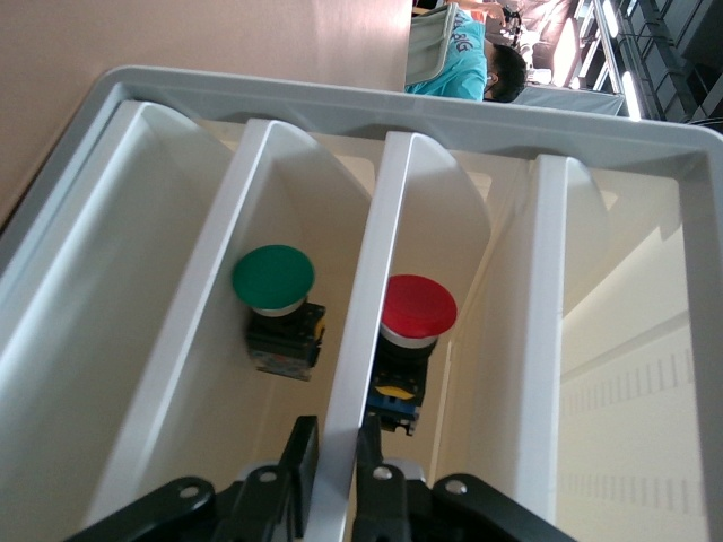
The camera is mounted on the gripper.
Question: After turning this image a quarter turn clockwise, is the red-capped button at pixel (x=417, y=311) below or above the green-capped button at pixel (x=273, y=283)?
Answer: below

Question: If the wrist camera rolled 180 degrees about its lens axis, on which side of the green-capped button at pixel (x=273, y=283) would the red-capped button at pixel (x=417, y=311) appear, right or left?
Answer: left

